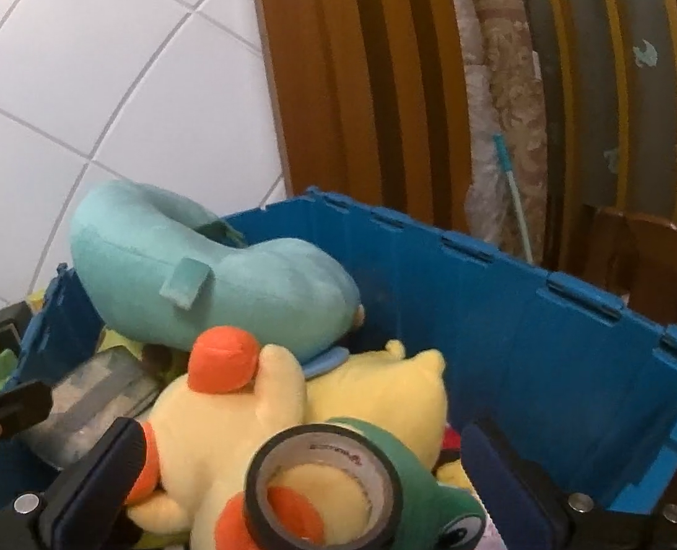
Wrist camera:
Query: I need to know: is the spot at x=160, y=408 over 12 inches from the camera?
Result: no
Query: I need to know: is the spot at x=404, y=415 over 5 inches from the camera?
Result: yes
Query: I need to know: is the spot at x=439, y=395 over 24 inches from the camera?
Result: no
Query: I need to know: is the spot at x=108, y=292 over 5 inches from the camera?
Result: yes
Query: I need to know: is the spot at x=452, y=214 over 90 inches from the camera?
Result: no
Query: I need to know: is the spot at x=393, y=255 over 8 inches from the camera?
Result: yes
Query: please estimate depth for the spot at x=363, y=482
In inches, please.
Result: The distance from the camera to the spot at x=363, y=482 is 5.3 inches.
